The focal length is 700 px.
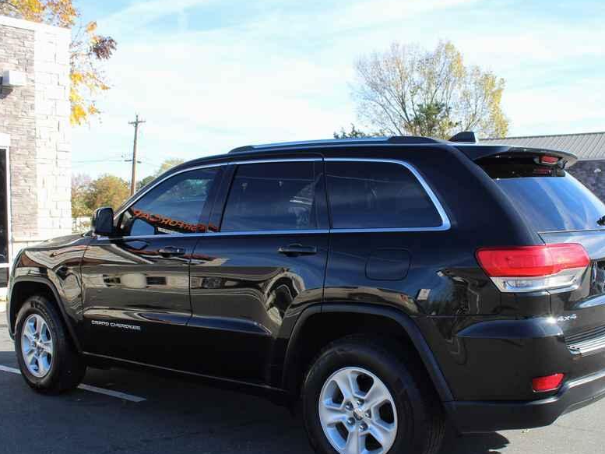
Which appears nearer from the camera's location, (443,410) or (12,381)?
(443,410)

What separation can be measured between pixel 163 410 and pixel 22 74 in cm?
970

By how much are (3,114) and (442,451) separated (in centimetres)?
1130

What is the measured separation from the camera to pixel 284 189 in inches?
176

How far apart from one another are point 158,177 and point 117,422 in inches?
70.7

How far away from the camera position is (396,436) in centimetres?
363

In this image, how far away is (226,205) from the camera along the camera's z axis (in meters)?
4.70

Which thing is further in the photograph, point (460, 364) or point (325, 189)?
point (325, 189)

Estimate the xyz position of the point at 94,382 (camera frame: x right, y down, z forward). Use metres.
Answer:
(-1.85, 1.39, 6.31)

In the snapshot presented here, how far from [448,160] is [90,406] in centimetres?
350

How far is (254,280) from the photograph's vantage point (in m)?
4.27

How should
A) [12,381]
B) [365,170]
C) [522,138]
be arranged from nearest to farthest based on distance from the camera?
[365,170] < [12,381] < [522,138]

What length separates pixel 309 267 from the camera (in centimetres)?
402

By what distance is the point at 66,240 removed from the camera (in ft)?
18.9

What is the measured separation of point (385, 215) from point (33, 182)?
1120 cm

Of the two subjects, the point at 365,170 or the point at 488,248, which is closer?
the point at 488,248

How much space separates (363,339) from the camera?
384cm

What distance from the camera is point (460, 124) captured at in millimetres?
44539

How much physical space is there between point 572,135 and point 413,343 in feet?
118

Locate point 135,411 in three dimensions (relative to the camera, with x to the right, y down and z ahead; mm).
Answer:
(-1275, 1413, 5406)

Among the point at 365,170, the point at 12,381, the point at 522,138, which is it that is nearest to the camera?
the point at 365,170

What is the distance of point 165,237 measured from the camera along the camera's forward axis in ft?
16.1

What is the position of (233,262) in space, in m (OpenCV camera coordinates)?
(-0.43, 0.22, 4.39)
